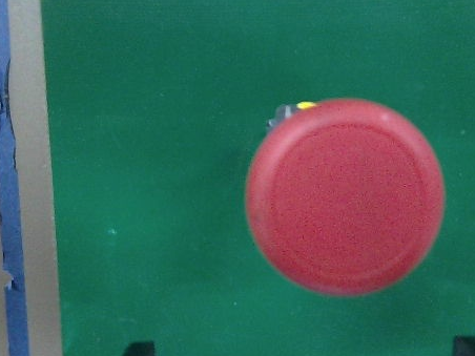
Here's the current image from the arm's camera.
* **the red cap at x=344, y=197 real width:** 6.3 centimetres
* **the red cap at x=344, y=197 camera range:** 14.6 centimetres
